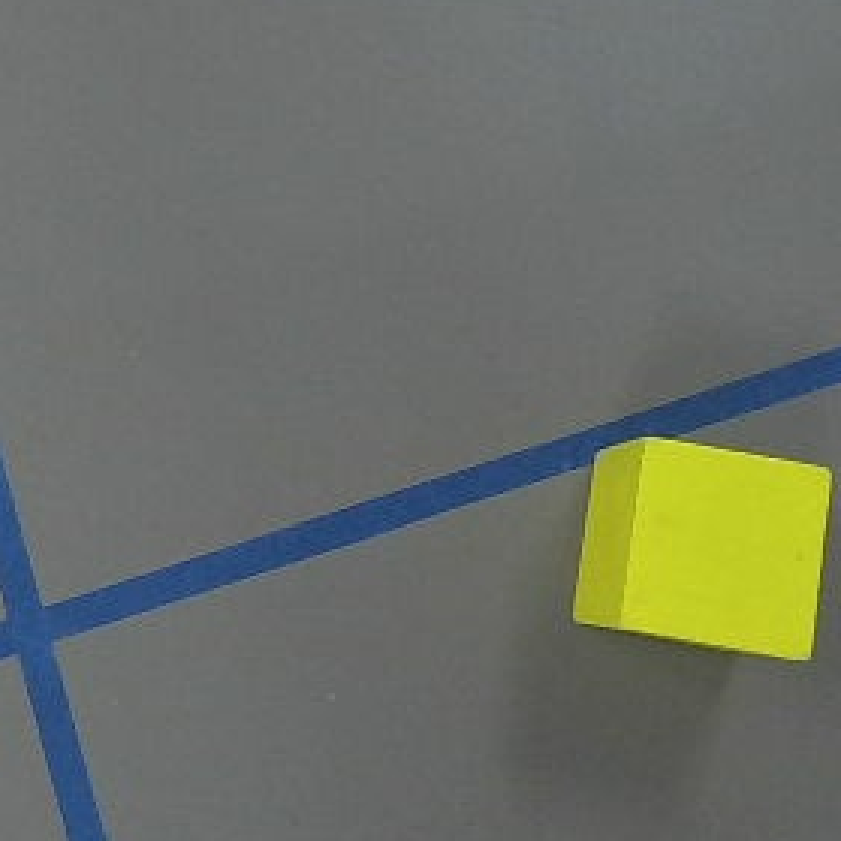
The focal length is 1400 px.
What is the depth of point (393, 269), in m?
0.41
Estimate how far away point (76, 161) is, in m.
0.41
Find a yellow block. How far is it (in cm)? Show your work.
Location: (703, 535)
Edge pixels: (586, 525), (821, 564)
Span in the image = sqrt((821 - 586)^2 + (564 - 525)^2) = 238 px
Physical span ≈ 5.9 cm
Distance = focal length * physical span / span in the image = 1400 * 5.9 / 238 = 34.7 cm
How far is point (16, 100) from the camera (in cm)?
41.2
